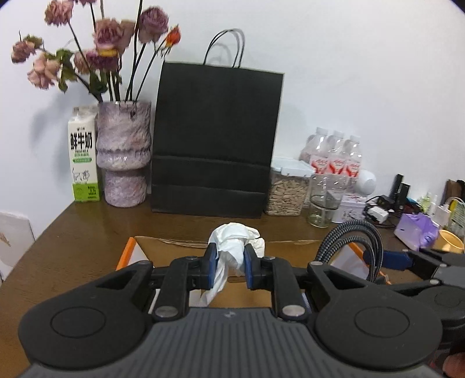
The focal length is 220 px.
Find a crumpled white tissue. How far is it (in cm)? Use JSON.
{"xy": [234, 242], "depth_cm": 13.8}
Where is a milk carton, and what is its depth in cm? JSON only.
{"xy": [82, 163], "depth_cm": 42.4}
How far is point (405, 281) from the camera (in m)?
0.30
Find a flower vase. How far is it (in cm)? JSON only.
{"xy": [123, 154], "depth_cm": 40.8}
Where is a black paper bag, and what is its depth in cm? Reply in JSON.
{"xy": [215, 139], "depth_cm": 43.3}
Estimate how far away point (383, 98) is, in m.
0.53
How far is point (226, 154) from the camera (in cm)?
44.6
